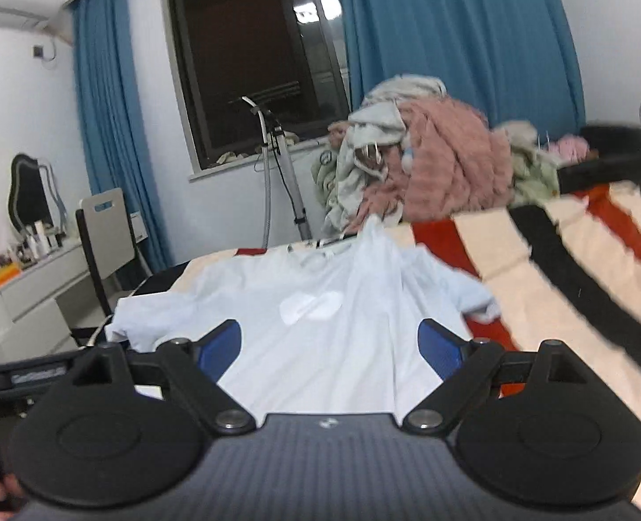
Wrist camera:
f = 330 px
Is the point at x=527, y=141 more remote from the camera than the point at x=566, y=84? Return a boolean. False
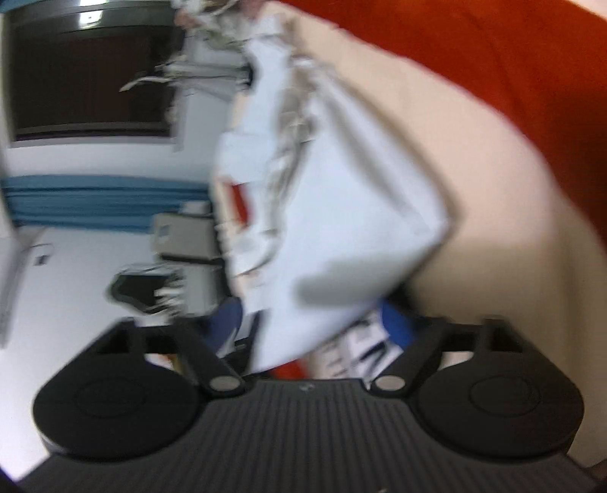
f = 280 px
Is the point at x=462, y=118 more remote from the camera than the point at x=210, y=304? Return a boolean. False
